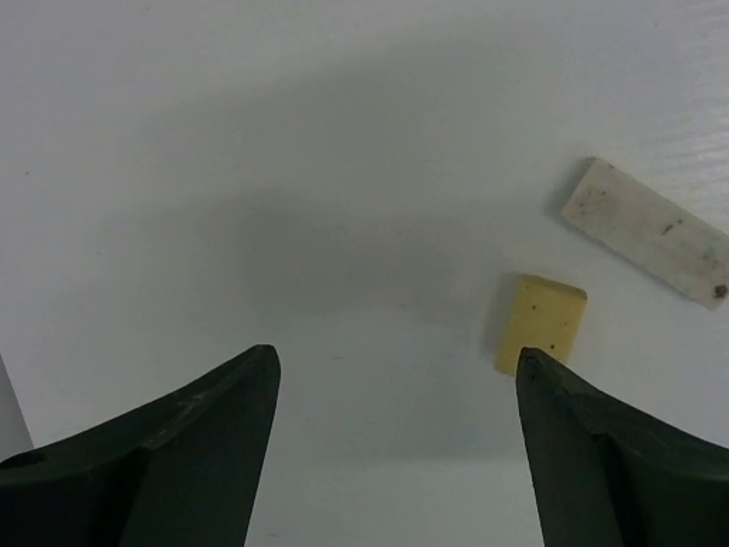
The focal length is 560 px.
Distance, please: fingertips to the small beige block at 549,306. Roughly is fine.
2 inches
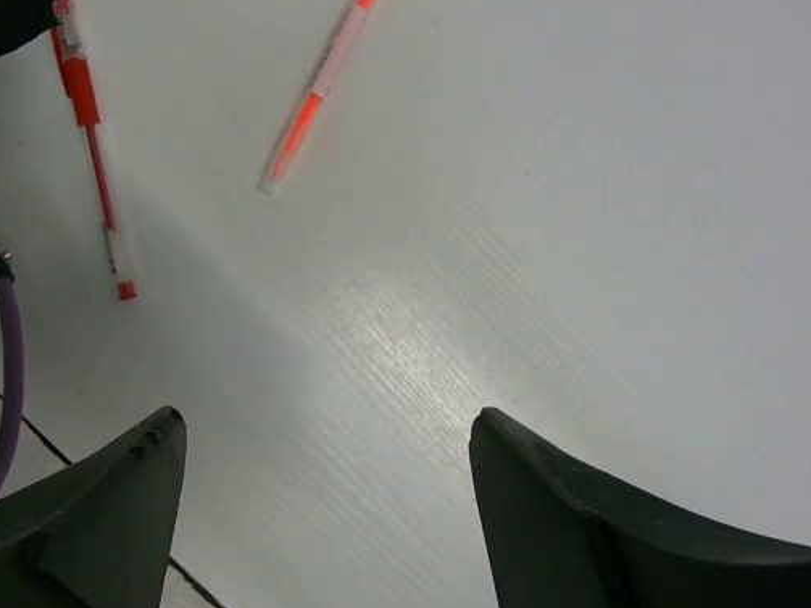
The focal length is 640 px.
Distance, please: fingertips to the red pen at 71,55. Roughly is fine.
9 inches
